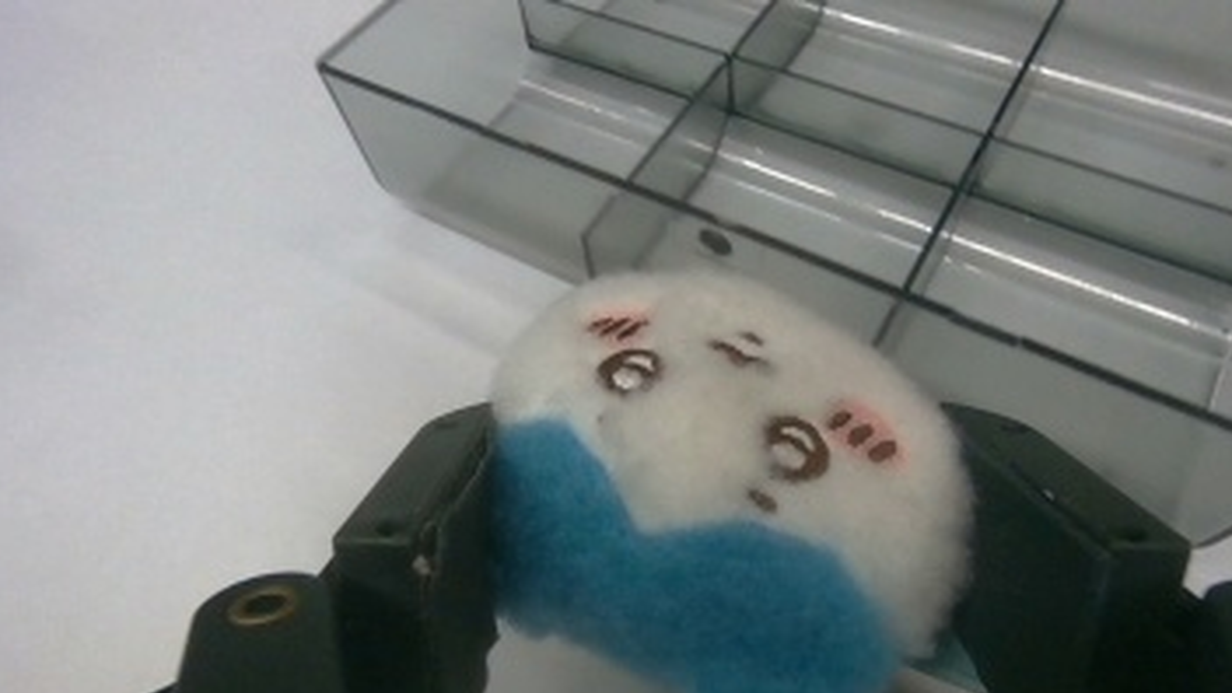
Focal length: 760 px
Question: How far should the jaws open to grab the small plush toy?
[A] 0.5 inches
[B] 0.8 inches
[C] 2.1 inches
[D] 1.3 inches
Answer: [C]

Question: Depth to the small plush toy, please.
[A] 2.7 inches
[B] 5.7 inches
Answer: [A]

